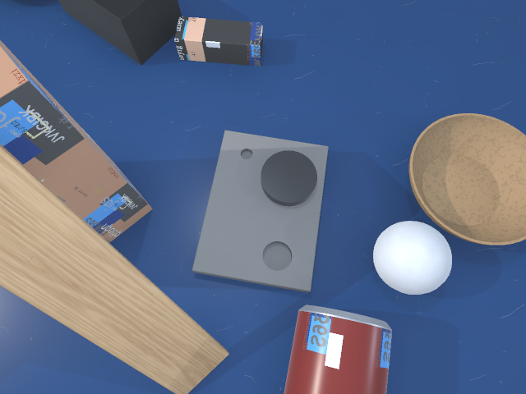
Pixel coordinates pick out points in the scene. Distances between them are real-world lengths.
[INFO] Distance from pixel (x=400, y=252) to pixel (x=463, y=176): 13 cm
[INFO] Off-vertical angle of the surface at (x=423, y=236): 68°
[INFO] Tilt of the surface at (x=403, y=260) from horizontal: 37°
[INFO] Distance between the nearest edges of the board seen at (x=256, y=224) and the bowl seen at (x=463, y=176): 7 cm
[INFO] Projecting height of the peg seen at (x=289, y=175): 1 cm
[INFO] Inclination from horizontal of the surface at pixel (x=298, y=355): 65°
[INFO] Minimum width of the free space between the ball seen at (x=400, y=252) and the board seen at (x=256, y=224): 5 cm
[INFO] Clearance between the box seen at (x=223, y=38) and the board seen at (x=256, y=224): 9 cm
